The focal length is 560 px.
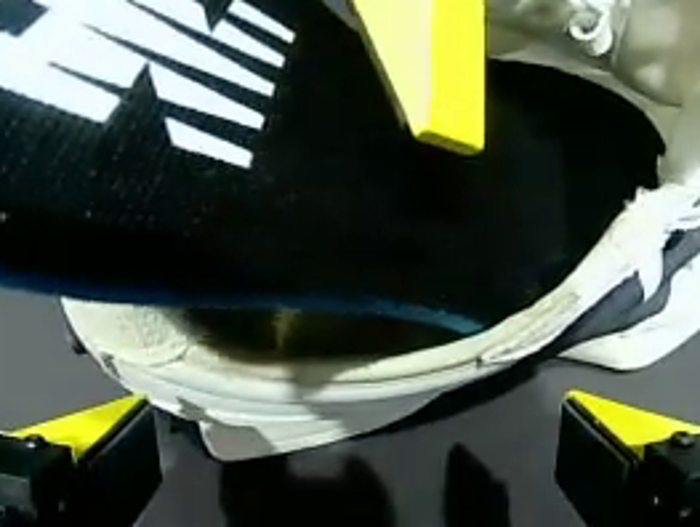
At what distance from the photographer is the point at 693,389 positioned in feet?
0.635

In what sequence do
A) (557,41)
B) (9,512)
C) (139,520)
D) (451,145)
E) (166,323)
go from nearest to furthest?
(9,512) < (451,145) < (166,323) < (557,41) < (139,520)

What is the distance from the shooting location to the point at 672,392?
0.635ft

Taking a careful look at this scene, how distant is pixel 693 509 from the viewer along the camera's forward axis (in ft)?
0.210

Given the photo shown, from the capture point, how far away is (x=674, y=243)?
0.147 m

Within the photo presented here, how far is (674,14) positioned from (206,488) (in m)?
0.209

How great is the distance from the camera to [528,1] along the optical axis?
0.121 metres

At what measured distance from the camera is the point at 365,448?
0.191m

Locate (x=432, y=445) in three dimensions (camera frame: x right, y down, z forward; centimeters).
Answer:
(2.9, 6.5, 19.1)

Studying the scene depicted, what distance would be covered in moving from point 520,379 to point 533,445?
26mm

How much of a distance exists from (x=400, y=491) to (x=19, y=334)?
0.531 feet

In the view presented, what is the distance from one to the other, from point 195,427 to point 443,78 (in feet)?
0.515

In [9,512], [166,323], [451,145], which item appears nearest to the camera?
[9,512]

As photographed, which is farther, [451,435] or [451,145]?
[451,435]

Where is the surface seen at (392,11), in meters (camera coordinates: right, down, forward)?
(0.006, -0.038, 0.079)

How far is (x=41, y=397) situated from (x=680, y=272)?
237mm

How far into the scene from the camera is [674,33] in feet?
0.408

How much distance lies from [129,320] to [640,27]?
0.478ft

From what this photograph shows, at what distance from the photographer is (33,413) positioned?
0.636 feet

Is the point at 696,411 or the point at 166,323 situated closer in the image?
the point at 166,323

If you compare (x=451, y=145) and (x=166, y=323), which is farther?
(x=166, y=323)

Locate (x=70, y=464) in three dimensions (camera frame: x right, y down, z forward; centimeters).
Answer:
(-4.3, 3.2, 7.7)

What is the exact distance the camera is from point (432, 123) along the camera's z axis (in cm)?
7.7
